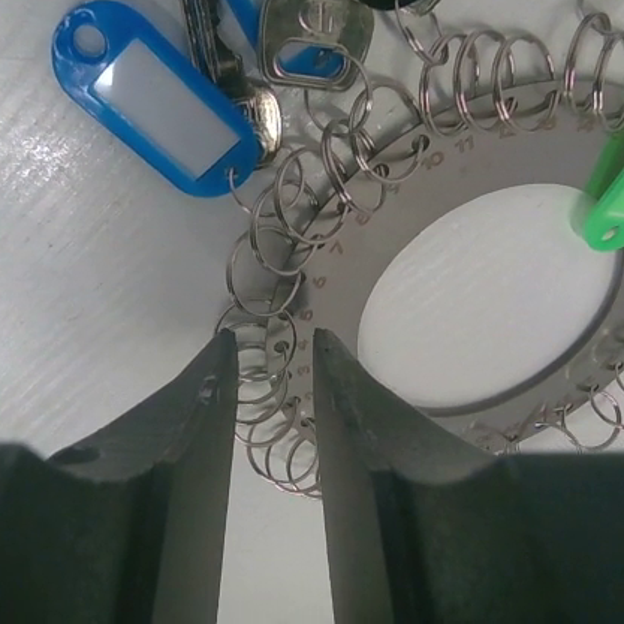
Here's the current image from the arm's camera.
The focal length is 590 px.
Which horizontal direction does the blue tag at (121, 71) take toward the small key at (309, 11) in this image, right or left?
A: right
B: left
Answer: A
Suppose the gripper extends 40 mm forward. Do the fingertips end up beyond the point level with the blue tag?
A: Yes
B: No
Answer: A
